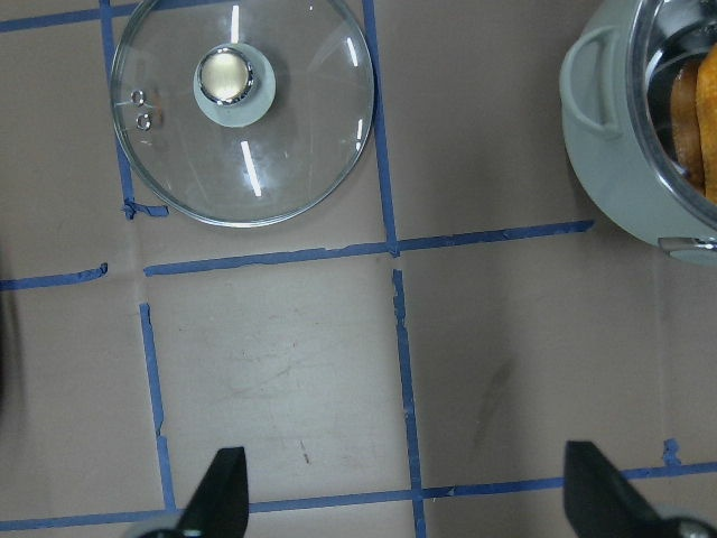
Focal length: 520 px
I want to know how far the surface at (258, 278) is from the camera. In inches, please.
19.1 inches
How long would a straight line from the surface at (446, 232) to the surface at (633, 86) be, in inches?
7.6 inches
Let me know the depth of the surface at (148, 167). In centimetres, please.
47.9 centimetres
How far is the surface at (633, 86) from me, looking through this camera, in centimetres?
33.0 centimetres
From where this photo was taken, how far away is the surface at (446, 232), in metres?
0.476 metres
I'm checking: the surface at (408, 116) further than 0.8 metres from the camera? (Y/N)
N
